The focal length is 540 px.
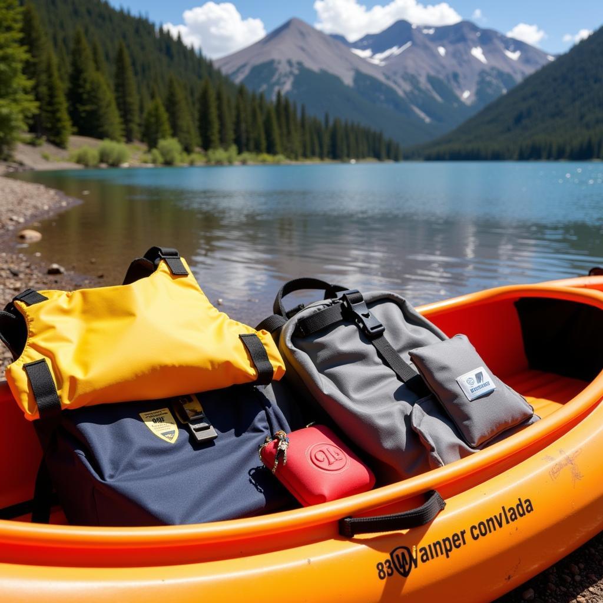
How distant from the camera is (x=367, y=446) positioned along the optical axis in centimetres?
214

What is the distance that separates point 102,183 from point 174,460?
32.7 m

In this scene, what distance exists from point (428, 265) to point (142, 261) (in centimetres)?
886

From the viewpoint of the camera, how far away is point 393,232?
597 inches

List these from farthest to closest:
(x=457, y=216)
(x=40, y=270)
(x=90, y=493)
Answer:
(x=457, y=216) → (x=40, y=270) → (x=90, y=493)

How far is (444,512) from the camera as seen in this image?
1.87 m

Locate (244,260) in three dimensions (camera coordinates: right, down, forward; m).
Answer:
(-1.14, -0.81, 10.66)

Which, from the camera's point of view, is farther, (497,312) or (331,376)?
(497,312)

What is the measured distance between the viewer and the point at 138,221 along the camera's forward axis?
631 inches

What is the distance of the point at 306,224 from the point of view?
16672 millimetres

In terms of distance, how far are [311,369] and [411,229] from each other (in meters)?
14.1

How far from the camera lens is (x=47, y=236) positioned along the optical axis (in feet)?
40.0

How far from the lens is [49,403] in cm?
173

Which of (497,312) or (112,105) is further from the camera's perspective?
(112,105)

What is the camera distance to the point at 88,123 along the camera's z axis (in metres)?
64.9

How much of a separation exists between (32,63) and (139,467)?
7008 centimetres

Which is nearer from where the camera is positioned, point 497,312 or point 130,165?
point 497,312

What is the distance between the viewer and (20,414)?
2.16 meters

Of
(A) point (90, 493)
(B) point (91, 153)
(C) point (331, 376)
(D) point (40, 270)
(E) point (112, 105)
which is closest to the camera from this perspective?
(A) point (90, 493)

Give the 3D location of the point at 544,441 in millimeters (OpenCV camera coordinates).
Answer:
(1005, 577, 2225)

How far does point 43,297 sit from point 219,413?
32.3 inches

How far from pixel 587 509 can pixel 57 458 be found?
208cm

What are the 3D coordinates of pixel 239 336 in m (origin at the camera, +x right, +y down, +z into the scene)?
(-0.25, 0.14, 2.19)
